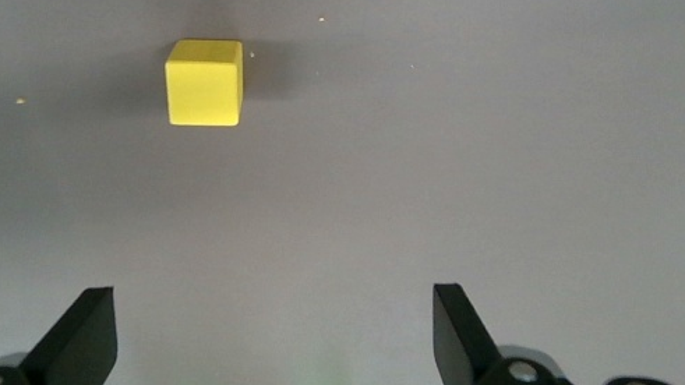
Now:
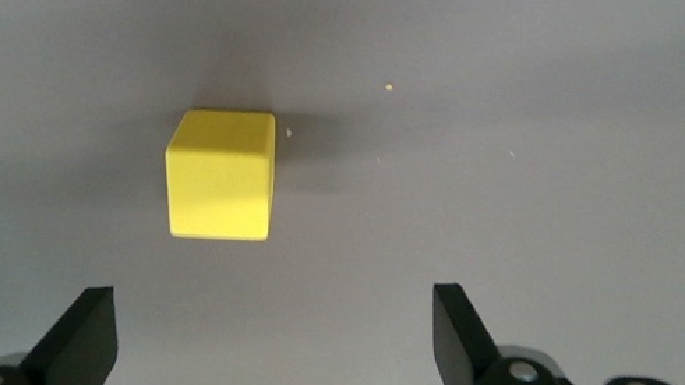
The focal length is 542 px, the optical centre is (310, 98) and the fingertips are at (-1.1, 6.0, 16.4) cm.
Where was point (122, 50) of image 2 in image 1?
out of view
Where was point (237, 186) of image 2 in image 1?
[216, 87]
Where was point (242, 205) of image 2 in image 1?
[219, 101]
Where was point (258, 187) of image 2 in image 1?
[231, 88]
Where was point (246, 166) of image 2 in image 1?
[222, 72]
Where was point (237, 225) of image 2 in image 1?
[217, 115]
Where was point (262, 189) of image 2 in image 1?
[234, 89]
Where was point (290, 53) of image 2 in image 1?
out of view
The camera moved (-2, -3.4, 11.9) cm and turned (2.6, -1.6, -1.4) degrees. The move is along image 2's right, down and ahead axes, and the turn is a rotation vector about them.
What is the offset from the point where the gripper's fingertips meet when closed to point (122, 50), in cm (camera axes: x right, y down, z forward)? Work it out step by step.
In image 1: out of view, so can't triangulate
Depth by eye ≈ 28.3 cm
Right of the camera = (x - centre x) * depth / focal length = (122 - 310) * 28.3 / 542 = -9.8 cm
Down from the camera = (y - centre y) * depth / focal length = (50 - 98) * 28.3 / 542 = -2.5 cm
Offset = (right, down, depth) - fingertips = (-9.8, -2.5, 28.3) - (-1.1, 6.0, 16.4) = (-8.7, -8.5, 11.9) cm
Would the fingertips close on that exact spot? no
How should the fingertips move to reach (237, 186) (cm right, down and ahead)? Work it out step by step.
In image 1: (216, 87)
Lens distortion: small
Without the rotation = (216, 87) rotated by (-2.6, 1.6, 1.4) degrees = (232, 109)
Parallax in y = 109 - 186 = -77 px
Pixels from centre = 109 - 98 = 11 px
Depth = (focal length * move down - pixels from centre * move ahead) / parallax = (542 * (-3.4) - 11 * 11.9) / (-77) = (-1842.8 - 130.9) / (-77) = -1973.7 / (-77) = 25.6 cm
Right of the camera = (x - centre x) * depth / focal length = (237 - 310) * 25.6 / 542 = -3.4 cm
Down from the camera = (y - centre y) * depth / focal length = (186 - 98) * 25.6 / 542 = 4.2 cm
Offset = (right, down, depth) - fingertips = (-3.4, 4.2, 25.6) - (-1.1, 6.0, 16.4) = (-2.3, -1.8, 9.2) cm
Would the fingertips close on that exact spot? no
